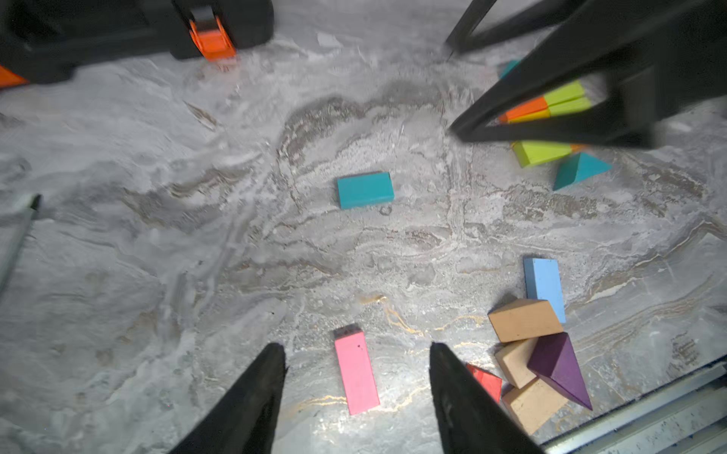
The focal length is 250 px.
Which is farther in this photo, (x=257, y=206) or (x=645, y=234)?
(x=645, y=234)

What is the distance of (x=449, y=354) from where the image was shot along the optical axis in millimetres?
85

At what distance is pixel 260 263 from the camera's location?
267mm

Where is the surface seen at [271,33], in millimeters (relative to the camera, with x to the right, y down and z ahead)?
(-111, -217, 326)

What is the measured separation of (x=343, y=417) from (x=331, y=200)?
0.201 m

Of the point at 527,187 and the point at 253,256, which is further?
the point at 527,187

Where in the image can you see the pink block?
[355,377]

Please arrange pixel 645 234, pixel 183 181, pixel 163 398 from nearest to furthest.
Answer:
1. pixel 163 398
2. pixel 183 181
3. pixel 645 234

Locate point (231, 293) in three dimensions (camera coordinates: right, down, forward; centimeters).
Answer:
(-12.8, 7.5, 25.8)

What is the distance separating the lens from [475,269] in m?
0.281

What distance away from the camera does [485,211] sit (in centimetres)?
29.8

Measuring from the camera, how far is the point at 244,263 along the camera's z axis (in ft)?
0.874

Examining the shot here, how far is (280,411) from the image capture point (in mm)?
236

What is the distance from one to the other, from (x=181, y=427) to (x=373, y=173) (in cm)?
29.5

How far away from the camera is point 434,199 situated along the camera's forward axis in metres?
0.298

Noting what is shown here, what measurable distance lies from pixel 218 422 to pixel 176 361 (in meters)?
0.242

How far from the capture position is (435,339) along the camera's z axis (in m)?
0.260

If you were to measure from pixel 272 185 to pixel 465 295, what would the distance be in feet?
0.788
